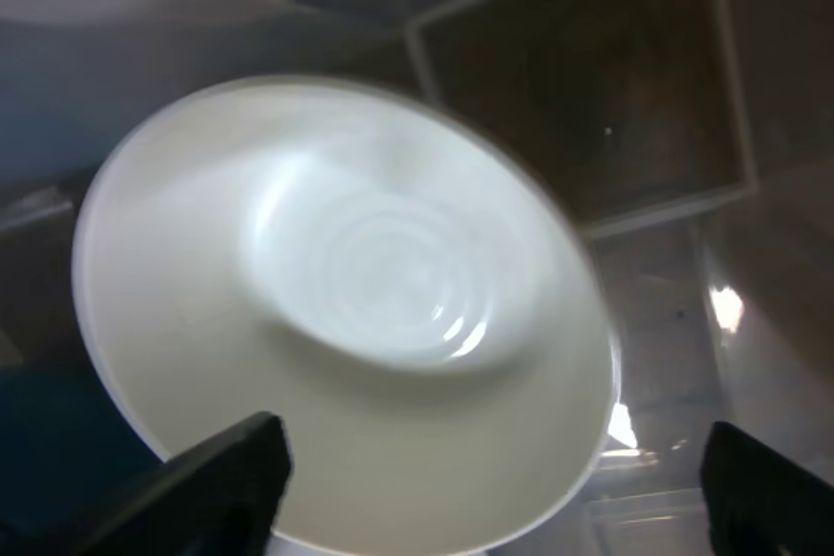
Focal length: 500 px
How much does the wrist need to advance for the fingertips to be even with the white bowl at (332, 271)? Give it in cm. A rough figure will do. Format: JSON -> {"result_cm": 7}
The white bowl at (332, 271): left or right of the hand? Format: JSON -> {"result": "left"}
